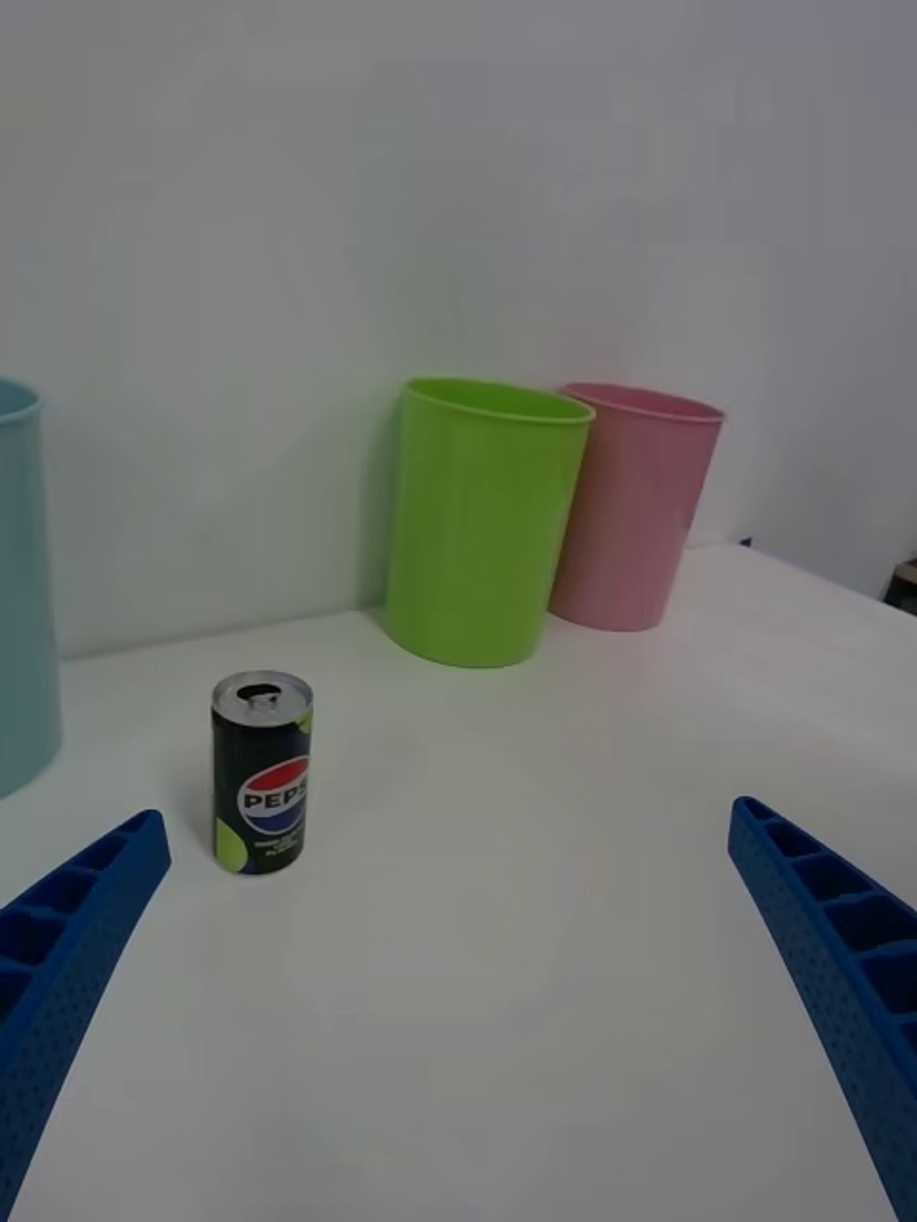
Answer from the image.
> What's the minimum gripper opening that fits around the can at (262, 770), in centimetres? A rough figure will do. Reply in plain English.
From the image, the width of the can at (262, 770) is estimated at 5 centimetres.
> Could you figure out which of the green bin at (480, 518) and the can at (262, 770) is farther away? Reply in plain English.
For the green bin at (480, 518) versus the can at (262, 770), the deeper object is the green bin.
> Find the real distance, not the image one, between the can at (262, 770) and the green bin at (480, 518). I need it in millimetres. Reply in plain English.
Measured in 3D, the distance from the can at (262, 770) to the green bin at (480, 518) is 299 millimetres.
